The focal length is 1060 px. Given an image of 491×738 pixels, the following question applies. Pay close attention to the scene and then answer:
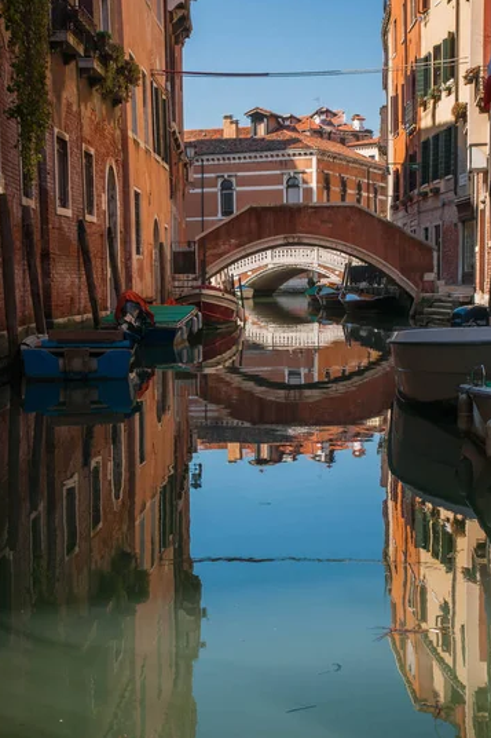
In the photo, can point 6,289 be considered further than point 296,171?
No

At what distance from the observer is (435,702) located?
2.90 meters

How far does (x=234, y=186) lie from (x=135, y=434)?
125ft

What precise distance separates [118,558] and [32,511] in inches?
36.8

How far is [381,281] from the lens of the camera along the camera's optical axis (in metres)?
34.0

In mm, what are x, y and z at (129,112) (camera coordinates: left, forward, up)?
(1889, 17458, 4195)

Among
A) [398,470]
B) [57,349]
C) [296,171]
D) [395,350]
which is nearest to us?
[398,470]

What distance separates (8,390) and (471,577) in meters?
6.25

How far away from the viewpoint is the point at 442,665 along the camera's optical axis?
313cm

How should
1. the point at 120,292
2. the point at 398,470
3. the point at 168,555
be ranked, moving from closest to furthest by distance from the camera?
the point at 168,555, the point at 398,470, the point at 120,292

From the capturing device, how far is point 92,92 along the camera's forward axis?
14.8 metres

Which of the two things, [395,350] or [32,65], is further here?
[32,65]

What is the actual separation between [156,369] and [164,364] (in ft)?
2.47

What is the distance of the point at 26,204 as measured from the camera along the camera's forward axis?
37.4 ft

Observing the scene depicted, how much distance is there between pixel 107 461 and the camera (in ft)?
20.5

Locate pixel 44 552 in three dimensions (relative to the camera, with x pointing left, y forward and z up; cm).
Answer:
(83, 439, -76)

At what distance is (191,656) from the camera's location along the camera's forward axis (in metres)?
3.22

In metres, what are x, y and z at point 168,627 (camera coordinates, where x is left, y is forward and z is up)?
(0.25, 3.46, -0.84)

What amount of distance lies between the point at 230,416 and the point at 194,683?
5555 mm

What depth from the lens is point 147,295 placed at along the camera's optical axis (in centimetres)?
1950

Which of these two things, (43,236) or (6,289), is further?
(43,236)

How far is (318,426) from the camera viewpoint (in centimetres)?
815

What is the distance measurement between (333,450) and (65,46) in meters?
7.67
